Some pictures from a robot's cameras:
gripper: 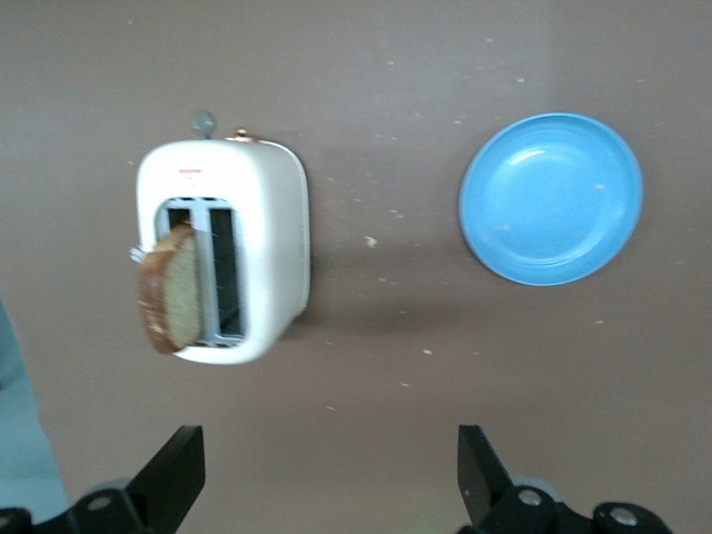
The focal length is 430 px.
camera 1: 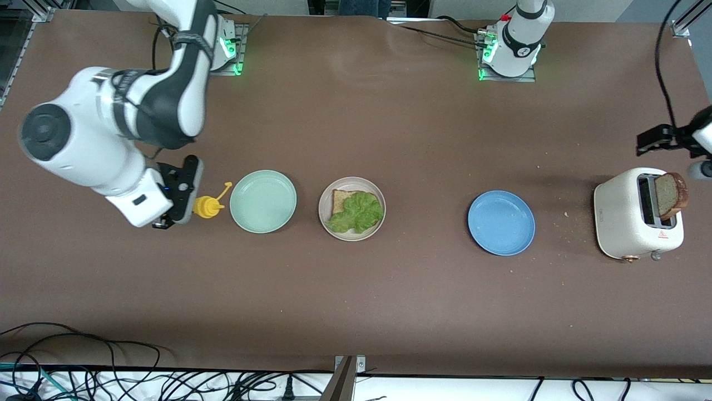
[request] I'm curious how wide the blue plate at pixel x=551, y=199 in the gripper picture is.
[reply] about 20.2 cm
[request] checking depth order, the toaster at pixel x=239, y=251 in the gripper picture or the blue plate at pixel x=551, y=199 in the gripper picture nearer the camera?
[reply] the toaster
